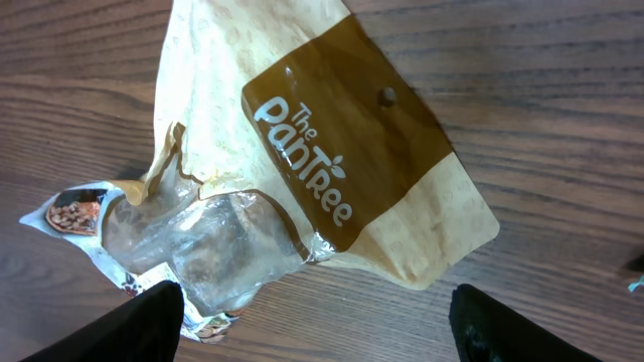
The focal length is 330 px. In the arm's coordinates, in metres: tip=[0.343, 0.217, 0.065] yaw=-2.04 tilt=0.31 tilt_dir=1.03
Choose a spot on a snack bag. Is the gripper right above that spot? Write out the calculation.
Snack bag: pixel (327, 164)
Where the gripper would land: (351, 226)
Offset right in the image ≈ -0.012 m
Offset up in the image ≈ 0.024 m
Image right, in the arm's axes = (cos(yaw), sin(yaw)) = (cos(-2.04), sin(-2.04)) = (-0.452, -0.892)
Image up, in the arm's axes = (-sin(yaw), cos(yaw)) = (0.892, -0.452)
Move = offset right × image right + offset up × image up = -0.012 × (-0.452, -0.892) + 0.024 × (0.892, -0.452) = (0.027, 0.000) m
New position = tip + move = (0.343, 0.217) + (0.027, 0.000) = (0.370, 0.217) m
Distance to move = √(0.027² + 0.000²) = 0.027 m
Lined up (within 0.02 m)? 0.027 ≥ 0.02, so no
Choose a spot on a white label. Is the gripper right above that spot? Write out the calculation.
White label: pixel (159, 270)
Where the gripper would land: (351, 226)
Offset right in the image ≈ -0.097 m
Offset up in the image ≈ -0.040 m
Image right, in the arm's axes = (cos(yaw), sin(yaw)) = (cos(-2.04), sin(-2.04)) = (-0.452, -0.892)
Image up, in the arm's axes = (-sin(yaw), cos(yaw)) = (0.892, -0.452)
Move = offset right × image right + offset up × image up = -0.097 × (-0.452, -0.892) + (-0.040) × (0.892, -0.452) = (0.008, 0.105) m
New position = tip + move = (0.343, 0.217) + (0.008, 0.105) = (0.351, 0.322) m
Distance to move = √(0.008² + 0.105²) = 0.105 m
Lined up (within 0.02 m)? 0.105 ≥ 0.02, so no
